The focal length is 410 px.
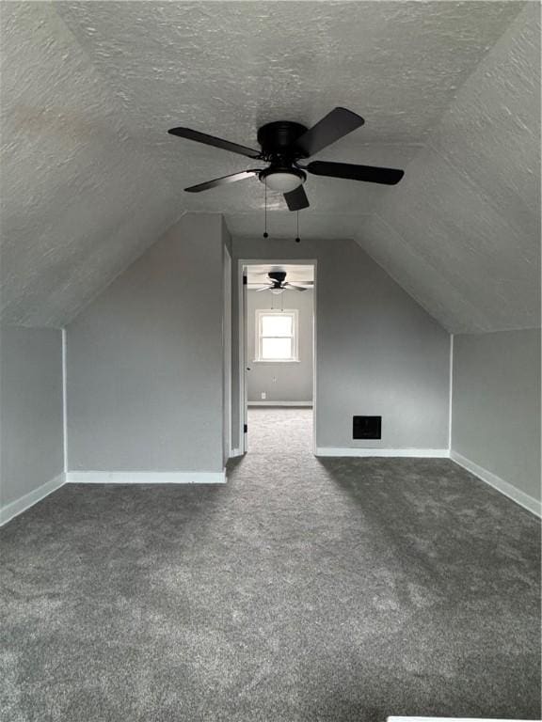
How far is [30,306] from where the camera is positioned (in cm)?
297

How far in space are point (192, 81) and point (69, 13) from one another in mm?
524

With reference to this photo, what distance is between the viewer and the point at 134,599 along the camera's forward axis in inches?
76.8

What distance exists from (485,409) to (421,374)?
33.9 inches

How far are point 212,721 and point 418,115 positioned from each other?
2.69m

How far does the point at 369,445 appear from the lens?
179 inches

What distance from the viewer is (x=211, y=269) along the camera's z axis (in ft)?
11.9

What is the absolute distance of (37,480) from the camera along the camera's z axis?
10.6 ft

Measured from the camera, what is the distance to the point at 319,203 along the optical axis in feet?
11.1

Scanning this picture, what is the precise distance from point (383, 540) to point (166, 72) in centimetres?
276

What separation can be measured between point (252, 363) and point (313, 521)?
5.85m

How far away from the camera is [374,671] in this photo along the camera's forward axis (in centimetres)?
153

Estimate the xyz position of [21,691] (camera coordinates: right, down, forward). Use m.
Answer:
(-0.87, 1.15, 1.43)

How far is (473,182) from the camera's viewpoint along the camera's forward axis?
224 centimetres

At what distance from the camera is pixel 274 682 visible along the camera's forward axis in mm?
1473

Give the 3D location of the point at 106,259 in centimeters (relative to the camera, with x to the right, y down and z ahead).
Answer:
(-130, -80, 325)

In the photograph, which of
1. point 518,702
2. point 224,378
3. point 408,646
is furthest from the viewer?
point 224,378

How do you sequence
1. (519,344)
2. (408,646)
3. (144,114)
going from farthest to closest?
(519,344) → (144,114) → (408,646)

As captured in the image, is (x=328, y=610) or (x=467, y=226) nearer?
(x=328, y=610)

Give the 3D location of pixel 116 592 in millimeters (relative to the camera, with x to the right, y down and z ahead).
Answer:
(-756, 1133, 2004)

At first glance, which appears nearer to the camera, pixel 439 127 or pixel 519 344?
pixel 439 127

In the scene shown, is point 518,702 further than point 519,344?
No

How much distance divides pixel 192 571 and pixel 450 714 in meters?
1.33
